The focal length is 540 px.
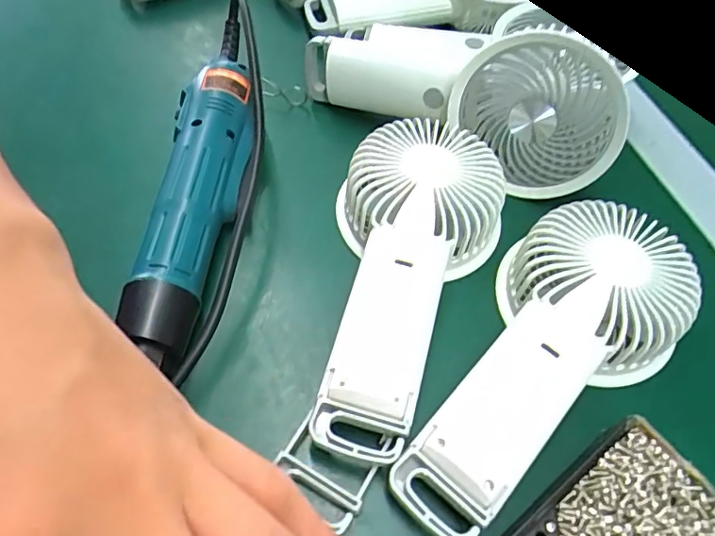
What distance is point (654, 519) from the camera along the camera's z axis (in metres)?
0.203

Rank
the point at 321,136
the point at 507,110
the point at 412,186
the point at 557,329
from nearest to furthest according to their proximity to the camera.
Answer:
1. the point at 557,329
2. the point at 412,186
3. the point at 507,110
4. the point at 321,136

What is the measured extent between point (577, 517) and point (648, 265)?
11.3 cm

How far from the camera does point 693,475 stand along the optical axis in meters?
0.215

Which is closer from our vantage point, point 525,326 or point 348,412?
point 348,412

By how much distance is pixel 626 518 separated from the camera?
0.205m

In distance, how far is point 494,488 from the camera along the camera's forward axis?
202mm

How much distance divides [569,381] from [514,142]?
0.469 feet

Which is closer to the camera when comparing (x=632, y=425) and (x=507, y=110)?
(x=632, y=425)

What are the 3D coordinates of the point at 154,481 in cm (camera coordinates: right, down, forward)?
(-5.0, 5.2, 13.2)

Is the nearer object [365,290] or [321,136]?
[365,290]

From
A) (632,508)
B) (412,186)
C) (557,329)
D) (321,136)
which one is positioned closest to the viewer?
(632,508)

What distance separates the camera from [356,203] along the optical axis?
282 mm

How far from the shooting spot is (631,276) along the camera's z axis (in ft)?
0.792

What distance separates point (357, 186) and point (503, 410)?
130 millimetres

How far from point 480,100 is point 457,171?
0.188ft

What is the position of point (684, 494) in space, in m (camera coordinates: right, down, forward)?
(0.126, 0.087, 0.209)

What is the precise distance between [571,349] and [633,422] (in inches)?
1.49

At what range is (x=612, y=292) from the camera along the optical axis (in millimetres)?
240

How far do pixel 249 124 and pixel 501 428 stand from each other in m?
0.194

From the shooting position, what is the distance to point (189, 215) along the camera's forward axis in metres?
0.256

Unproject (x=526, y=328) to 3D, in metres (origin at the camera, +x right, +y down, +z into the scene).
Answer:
(0.075, 0.027, 0.240)

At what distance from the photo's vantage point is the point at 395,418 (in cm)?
21.9
